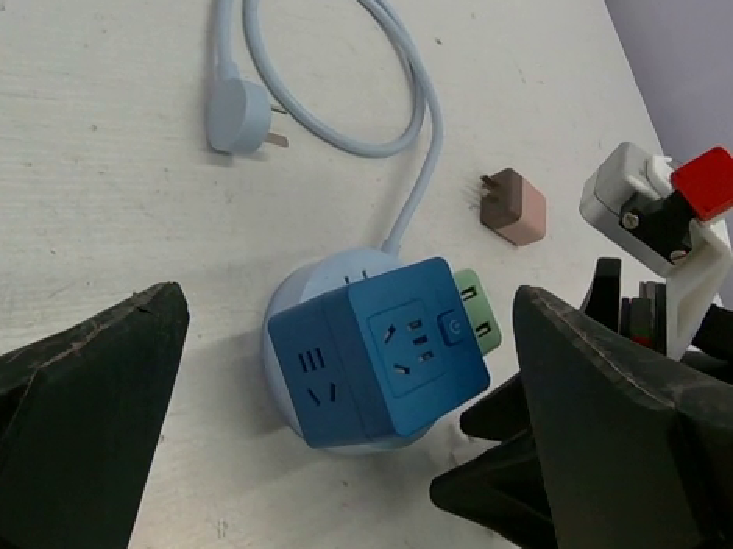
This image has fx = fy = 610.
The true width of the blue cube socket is 3.1 inches.
